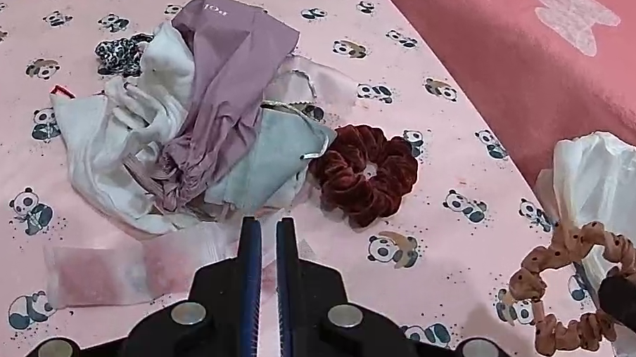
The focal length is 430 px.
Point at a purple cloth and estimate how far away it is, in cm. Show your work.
Position in the image: (236, 41)
Edge pixels: (159, 207), (246, 5)
Size in the image = √((246 − 159)² + (207 − 5)²) = 220 px
Real size ≈ 13.9 cm
Distance from the camera = focal length × real size / size in the image = 430 × 13.9 / 220 = 27.2 cm
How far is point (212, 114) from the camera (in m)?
0.237
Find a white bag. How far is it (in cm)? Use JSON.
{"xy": [608, 181], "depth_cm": 37.8}
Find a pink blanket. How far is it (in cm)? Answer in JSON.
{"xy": [549, 41], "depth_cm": 45.3}
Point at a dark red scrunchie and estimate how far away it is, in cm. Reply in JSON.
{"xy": [361, 197], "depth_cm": 27.4}
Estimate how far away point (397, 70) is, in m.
0.417
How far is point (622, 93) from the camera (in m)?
0.396
